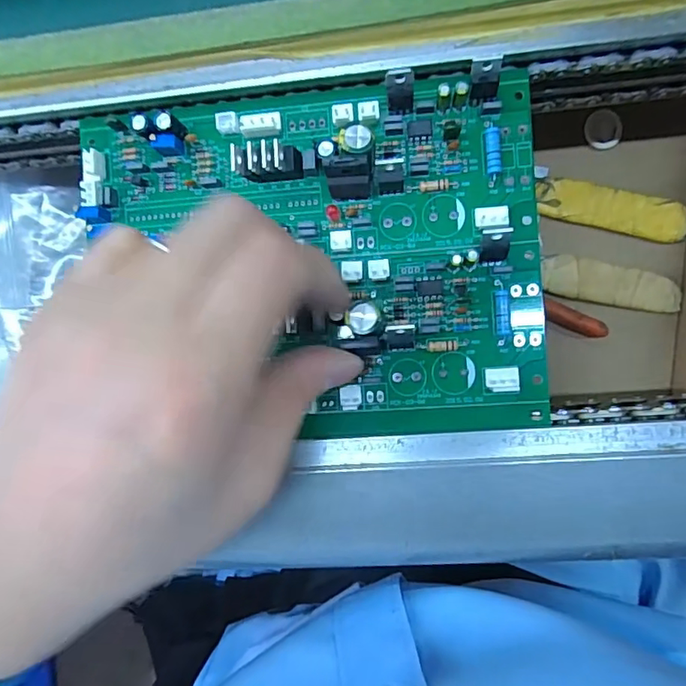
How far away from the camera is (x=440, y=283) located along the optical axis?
0.20 metres

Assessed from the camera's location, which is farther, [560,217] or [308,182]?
[560,217]

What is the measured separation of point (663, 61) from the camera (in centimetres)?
19.8

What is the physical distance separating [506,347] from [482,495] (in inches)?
2.17

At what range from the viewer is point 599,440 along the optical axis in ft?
0.62

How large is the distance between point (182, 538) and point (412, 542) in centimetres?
8.7

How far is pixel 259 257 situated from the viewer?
0.434ft

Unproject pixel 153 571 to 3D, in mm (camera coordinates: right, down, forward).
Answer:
(-51, 61, 142)

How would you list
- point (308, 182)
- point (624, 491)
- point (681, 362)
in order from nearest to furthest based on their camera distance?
1. point (624, 491)
2. point (308, 182)
3. point (681, 362)

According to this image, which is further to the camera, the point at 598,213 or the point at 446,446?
the point at 598,213

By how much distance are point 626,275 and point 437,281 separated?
144 millimetres

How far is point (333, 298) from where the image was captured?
15.8 cm

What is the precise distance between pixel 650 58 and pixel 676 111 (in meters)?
0.11

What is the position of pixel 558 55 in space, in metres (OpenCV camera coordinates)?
(0.082, -0.109, 0.202)

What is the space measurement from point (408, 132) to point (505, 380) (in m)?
0.10

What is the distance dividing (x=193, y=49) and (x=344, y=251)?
9.4 cm

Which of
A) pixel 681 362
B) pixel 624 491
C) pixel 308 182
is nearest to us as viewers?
pixel 624 491

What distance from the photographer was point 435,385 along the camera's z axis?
20.3cm

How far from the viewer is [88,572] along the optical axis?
132 millimetres

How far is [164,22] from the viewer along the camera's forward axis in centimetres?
20.0

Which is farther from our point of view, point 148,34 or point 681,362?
point 681,362

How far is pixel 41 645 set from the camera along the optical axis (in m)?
0.14

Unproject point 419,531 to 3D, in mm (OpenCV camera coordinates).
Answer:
(27, 68, 191)
